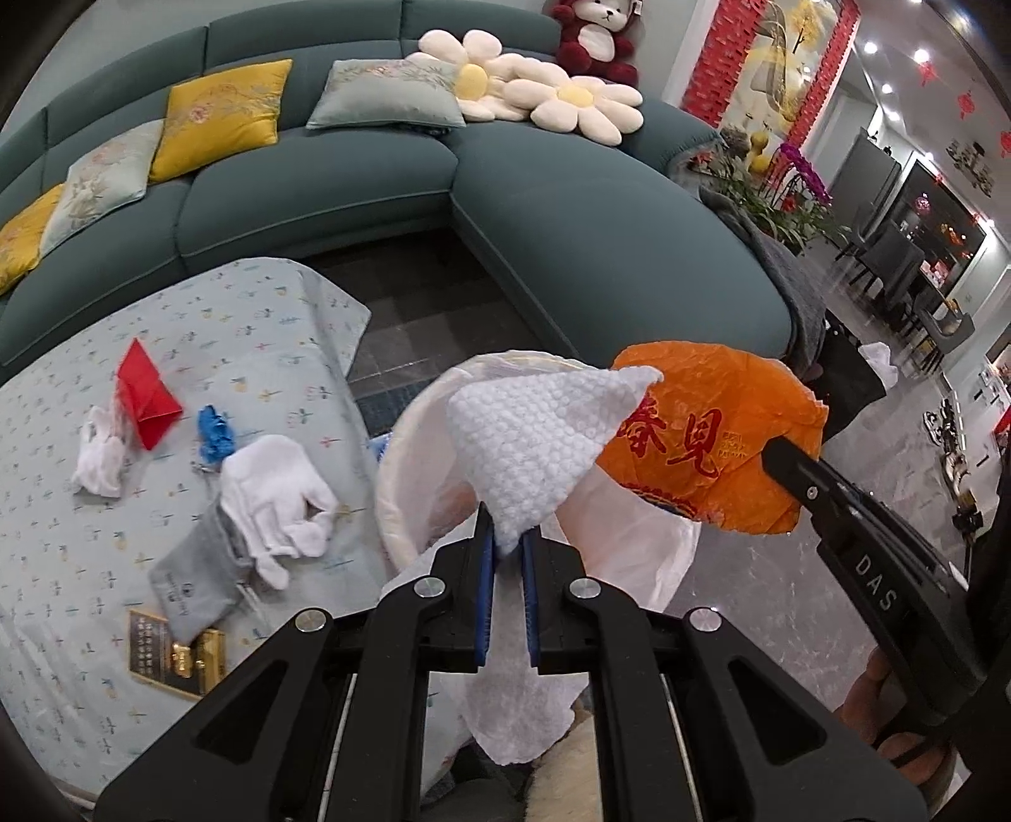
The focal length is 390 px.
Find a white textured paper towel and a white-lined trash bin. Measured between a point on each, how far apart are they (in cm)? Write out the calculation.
White textured paper towel: at (538, 442), depth ≈ 11.6 cm
White-lined trash bin: at (404, 456), depth ≈ 26.5 cm
Gap in the image plane ≈ 8.4 cm
Depth gap = 26.5 - 11.6 = 14.9 cm
Straight-line distance = √(gap in the image plane² + depth gap²) = √(8.4² + 14.9²) = 17.1 cm
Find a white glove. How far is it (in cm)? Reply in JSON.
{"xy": [277, 494], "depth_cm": 23.3}
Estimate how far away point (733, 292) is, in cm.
64.6
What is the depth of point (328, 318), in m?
0.476
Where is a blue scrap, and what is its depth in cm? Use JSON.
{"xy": [211, 430], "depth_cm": 25.0}
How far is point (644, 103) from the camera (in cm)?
106.3
